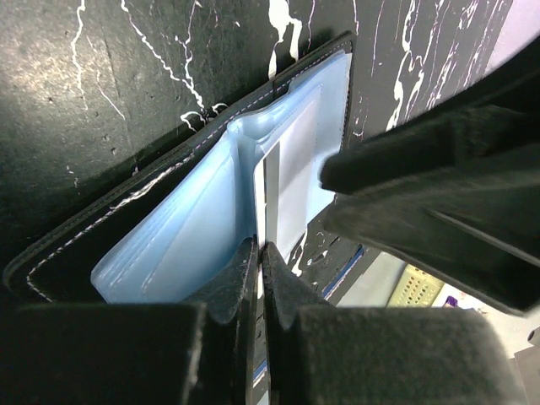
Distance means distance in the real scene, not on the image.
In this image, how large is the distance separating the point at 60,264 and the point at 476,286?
0.447 feet

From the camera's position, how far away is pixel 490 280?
12.1cm

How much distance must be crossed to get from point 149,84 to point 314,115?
0.08m

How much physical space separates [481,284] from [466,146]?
5.1 cm

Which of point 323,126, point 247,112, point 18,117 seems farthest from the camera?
point 323,126

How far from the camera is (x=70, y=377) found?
0.097 ft

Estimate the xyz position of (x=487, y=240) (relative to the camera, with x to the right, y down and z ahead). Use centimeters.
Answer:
(7.5, 1.2, 11.1)

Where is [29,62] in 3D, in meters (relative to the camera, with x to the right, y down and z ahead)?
(-0.048, -0.029, 0.067)

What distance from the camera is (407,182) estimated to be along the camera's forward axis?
0.11 m

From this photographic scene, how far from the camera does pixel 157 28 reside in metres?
0.09

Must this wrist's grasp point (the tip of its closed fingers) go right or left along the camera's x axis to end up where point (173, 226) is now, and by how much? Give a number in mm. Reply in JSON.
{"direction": "left", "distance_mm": 26}

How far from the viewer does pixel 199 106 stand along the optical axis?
0.11 metres

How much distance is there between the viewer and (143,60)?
0.281 ft

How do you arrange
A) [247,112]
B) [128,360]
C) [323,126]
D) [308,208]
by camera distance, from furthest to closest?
[308,208]
[323,126]
[247,112]
[128,360]

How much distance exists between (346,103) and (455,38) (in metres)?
0.22

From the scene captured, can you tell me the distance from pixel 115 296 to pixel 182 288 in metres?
0.03

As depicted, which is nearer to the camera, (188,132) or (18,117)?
(18,117)

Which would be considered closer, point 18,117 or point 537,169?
point 18,117

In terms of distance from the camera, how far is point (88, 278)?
9.4 cm

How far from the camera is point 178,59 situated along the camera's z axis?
0.306ft

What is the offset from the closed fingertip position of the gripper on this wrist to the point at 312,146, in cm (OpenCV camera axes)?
(2.5, -4.7, 0.9)

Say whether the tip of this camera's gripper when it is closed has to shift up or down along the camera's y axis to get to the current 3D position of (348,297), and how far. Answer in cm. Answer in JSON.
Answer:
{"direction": "down", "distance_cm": 9.6}

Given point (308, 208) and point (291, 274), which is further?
point (308, 208)

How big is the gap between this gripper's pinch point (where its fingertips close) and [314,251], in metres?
0.11

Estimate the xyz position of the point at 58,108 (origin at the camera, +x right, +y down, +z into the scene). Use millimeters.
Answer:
(-47, -22, 75)

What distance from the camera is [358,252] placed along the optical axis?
35.8 cm

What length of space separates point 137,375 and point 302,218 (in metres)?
0.16
